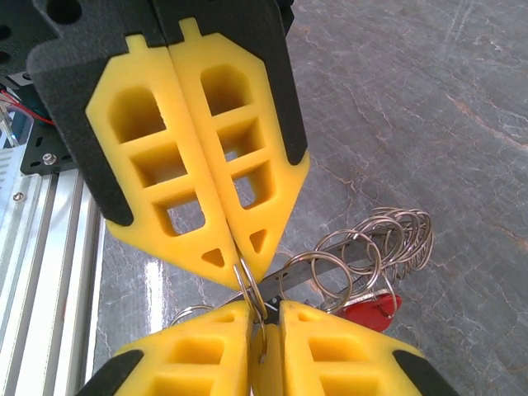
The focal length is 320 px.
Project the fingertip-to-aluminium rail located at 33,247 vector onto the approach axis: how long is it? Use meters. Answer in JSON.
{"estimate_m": 0.184}

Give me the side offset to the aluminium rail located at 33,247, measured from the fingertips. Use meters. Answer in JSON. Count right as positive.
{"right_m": -0.224}

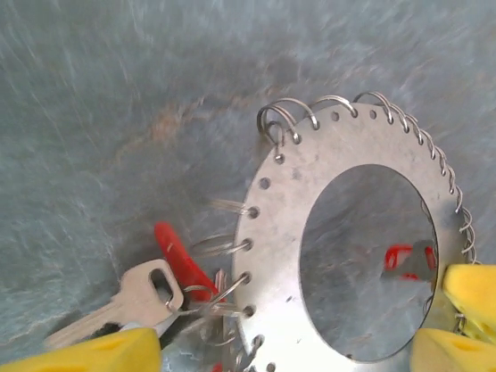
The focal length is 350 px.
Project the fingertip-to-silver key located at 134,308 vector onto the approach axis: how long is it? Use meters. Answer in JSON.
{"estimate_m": 0.041}

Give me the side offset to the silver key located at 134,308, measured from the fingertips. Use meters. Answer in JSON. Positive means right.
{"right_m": -0.061}

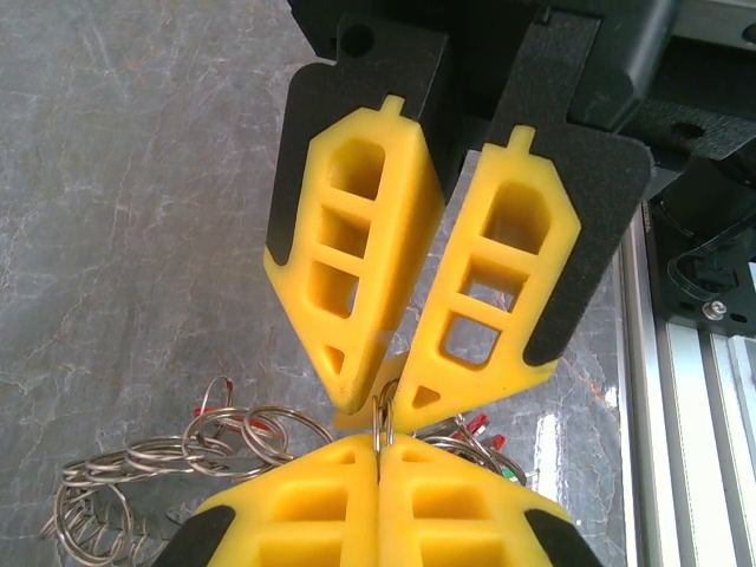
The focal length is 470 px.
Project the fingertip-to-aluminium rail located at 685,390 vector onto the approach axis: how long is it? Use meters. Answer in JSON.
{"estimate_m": 0.167}

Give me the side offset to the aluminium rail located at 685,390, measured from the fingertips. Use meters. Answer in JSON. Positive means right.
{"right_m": 0.195}

